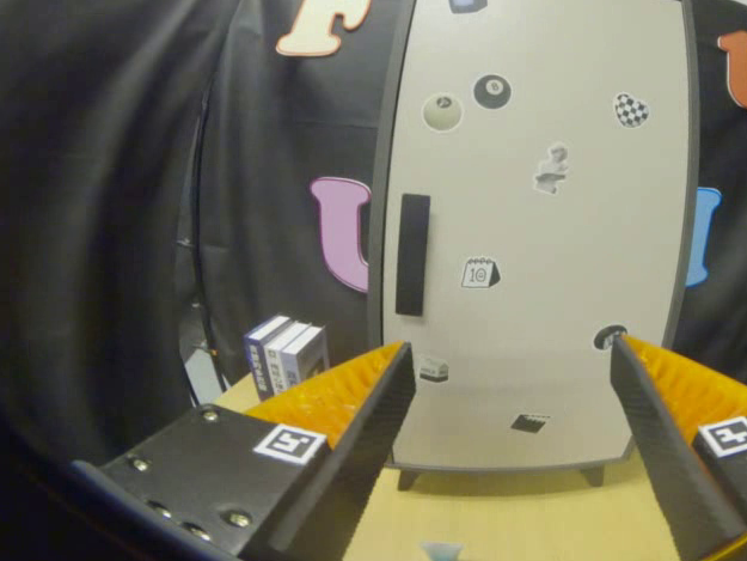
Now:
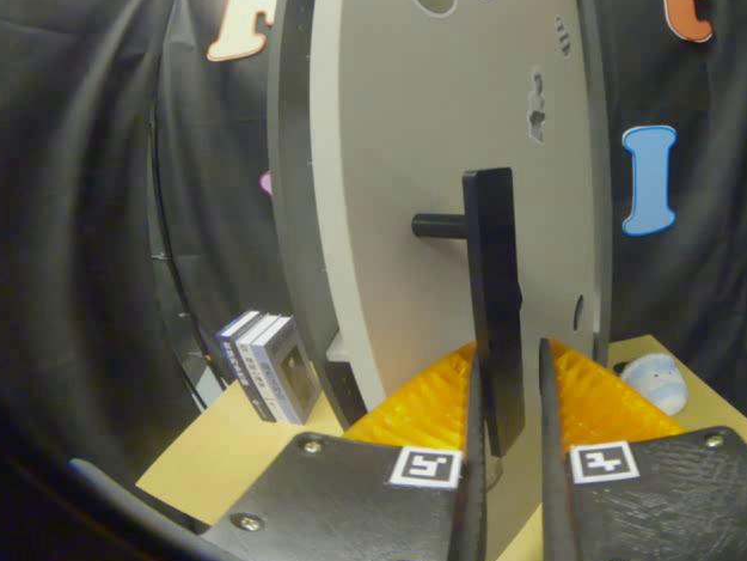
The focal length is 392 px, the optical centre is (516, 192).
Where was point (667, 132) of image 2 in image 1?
[713, 194]
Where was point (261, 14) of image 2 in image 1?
[339, 17]
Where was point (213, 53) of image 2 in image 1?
[282, 46]
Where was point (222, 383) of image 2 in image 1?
[224, 382]
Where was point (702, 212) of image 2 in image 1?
[732, 271]
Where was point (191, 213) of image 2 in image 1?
[228, 205]
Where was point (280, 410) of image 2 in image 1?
hidden
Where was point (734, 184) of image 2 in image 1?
out of view
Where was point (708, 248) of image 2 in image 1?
[731, 305]
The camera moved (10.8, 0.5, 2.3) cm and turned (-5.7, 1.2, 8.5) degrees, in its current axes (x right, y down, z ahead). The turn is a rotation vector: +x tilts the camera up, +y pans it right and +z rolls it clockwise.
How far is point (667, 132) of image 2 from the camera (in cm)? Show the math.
Same point in image 1: (713, 194)
Lens distortion: too large to triangulate
Estimated depth ~ 91.9 cm
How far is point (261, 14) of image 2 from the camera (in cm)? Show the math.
Same point in image 1: (339, 17)
Lens distortion: too large to triangulate
Estimated depth ~ 71.0 cm
